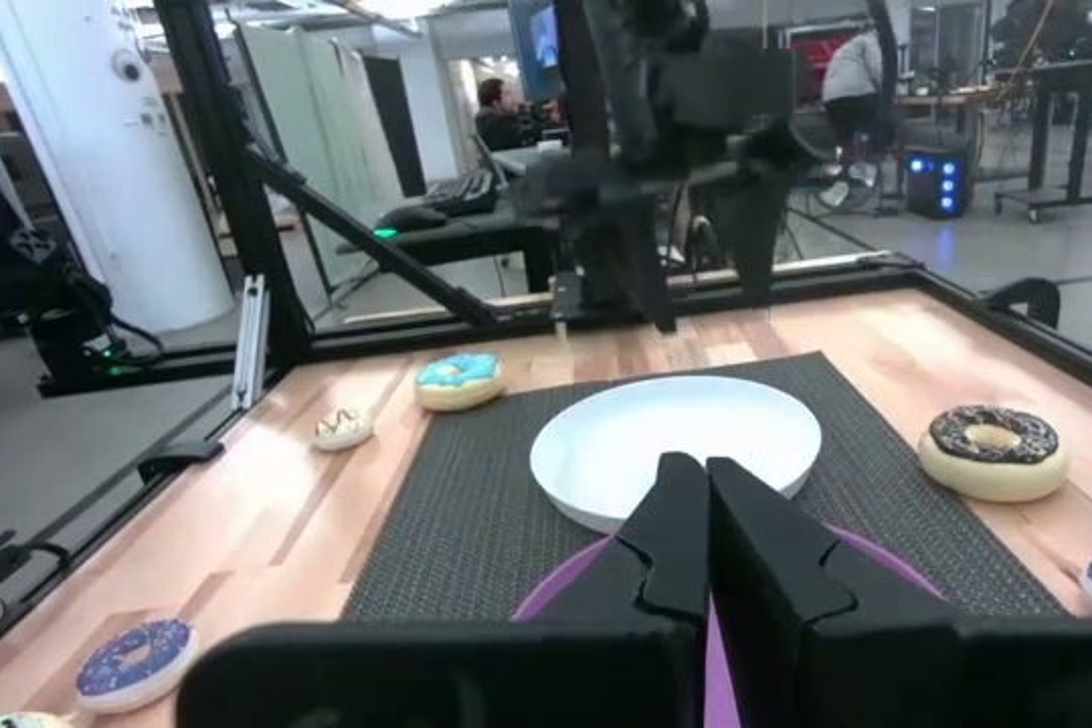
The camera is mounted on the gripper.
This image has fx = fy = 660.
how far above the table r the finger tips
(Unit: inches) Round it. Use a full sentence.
To bring its tips level with the table, the hand must descend 7 inches.
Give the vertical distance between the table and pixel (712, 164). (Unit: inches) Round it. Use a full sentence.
Pixel (712, 164) is 8 inches above the table.
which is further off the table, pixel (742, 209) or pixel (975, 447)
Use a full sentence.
Of pixel (742, 209) and pixel (975, 447), pixel (742, 209) is higher.
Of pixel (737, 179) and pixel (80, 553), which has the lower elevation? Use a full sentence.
The one that's lower is pixel (80, 553).
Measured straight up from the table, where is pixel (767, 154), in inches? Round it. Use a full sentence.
Pixel (767, 154) is 8 inches above the table.
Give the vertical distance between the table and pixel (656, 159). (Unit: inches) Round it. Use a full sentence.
Pixel (656, 159) is 8 inches above the table.
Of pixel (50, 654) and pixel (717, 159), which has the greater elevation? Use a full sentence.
Of pixel (50, 654) and pixel (717, 159), pixel (717, 159) is higher.
